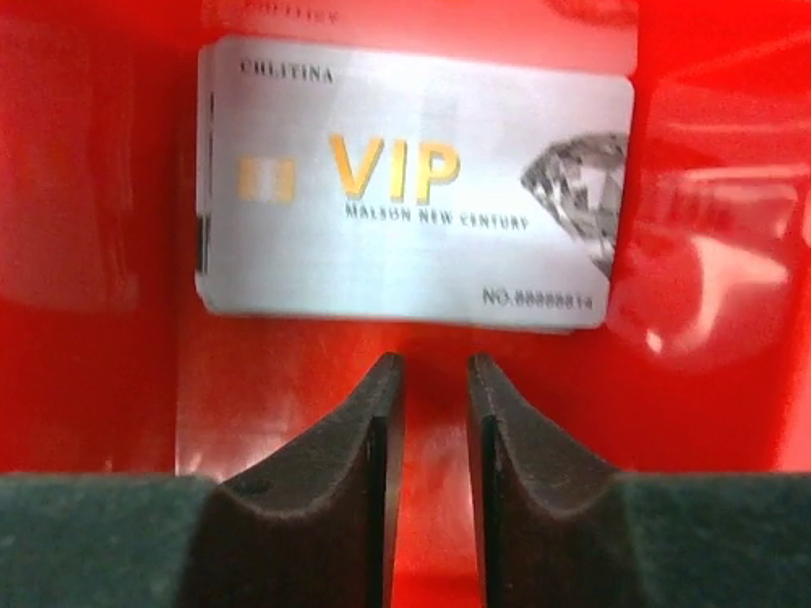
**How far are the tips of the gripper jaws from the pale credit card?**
About 44 mm.

